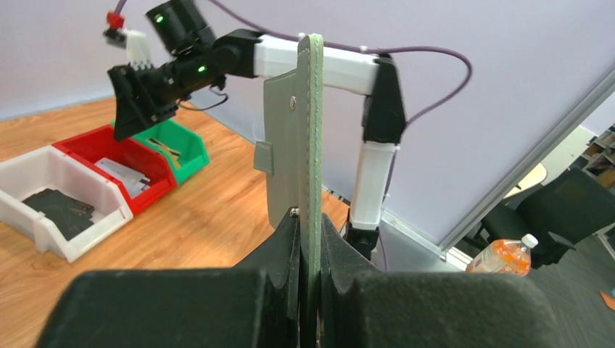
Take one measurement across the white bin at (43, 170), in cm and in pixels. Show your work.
Physical span: about 18.8 cm
Edges: (5, 161), (103, 239)
Span in the image = sqrt((103 - 5)^2 + (239 - 161)^2) = 125 px
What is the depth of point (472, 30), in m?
0.697
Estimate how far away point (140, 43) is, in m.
0.494
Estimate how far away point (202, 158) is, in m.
0.737
